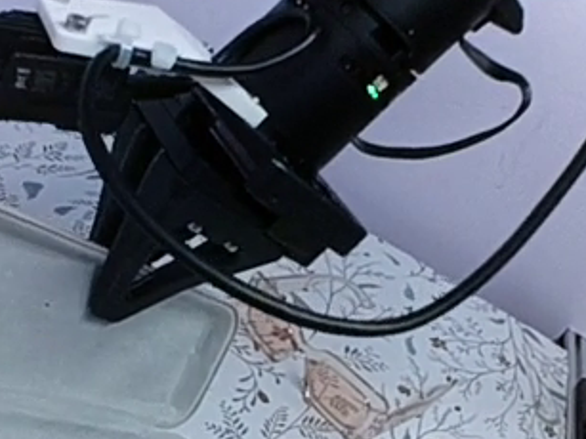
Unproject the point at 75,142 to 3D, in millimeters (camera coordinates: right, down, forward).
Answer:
(-221, -82, 638)

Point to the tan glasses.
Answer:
(344, 403)

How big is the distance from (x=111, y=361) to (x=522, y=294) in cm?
57.5

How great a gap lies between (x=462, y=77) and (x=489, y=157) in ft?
0.306

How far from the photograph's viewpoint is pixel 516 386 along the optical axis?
1.832 ft

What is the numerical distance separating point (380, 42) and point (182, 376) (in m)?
0.184

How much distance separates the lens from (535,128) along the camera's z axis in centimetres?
67.2

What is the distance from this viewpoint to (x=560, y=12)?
24.78 inches

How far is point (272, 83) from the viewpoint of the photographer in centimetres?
21.5

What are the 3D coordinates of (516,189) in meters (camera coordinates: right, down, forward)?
(0.247, -0.036, 0.696)

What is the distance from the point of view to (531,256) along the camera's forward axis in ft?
2.352

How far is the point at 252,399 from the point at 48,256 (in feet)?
0.705

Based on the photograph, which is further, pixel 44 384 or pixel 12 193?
pixel 12 193

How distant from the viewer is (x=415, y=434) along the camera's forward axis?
44.4 cm

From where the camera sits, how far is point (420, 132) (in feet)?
2.360

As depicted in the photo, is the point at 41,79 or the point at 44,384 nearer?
the point at 41,79

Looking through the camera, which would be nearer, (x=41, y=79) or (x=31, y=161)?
(x=41, y=79)

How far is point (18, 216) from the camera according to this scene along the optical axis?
8.60 inches
